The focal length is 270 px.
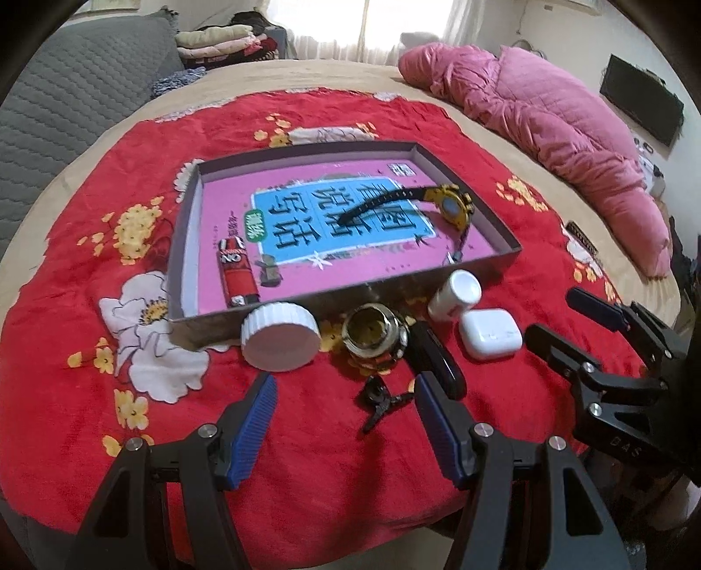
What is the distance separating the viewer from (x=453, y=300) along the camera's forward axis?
0.179 m

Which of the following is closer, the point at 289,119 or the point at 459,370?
the point at 459,370

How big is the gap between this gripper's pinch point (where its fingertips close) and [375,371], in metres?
0.056

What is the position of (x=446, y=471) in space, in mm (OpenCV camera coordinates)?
(32, 53, 71)

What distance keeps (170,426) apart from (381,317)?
0.157 m

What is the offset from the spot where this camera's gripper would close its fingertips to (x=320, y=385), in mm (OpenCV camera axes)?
(-17, 17, 41)

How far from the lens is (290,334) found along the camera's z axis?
156 millimetres

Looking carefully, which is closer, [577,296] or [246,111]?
[577,296]

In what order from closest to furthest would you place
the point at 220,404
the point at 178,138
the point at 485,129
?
1. the point at 220,404
2. the point at 178,138
3. the point at 485,129

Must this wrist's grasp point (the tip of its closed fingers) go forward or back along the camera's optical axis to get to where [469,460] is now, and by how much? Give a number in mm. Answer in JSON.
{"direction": "back", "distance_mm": 66}

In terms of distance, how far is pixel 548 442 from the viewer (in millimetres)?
62

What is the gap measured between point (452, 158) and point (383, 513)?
0.493 metres

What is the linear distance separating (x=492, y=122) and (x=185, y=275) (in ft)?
2.890

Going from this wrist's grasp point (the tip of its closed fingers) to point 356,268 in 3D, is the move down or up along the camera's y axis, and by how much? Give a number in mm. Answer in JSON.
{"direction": "up", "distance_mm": 66}

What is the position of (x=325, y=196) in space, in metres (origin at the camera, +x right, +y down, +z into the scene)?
(-0.023, -0.118, 0.271)

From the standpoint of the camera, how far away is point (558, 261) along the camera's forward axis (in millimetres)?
266

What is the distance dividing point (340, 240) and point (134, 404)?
214mm

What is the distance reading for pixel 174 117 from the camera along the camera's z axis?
42.3 centimetres

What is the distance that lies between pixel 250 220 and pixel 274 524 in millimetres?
253

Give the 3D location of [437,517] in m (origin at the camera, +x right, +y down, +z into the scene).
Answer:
(0.058, 0.135, 0.126)

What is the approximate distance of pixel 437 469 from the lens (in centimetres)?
14.1

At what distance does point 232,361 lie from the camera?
0.165m

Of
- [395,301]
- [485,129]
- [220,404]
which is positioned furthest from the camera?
[485,129]

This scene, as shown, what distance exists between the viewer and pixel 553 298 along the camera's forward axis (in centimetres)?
23.1

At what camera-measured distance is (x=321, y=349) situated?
18.9 cm

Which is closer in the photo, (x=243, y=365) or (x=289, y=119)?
(x=243, y=365)

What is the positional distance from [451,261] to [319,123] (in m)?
0.375
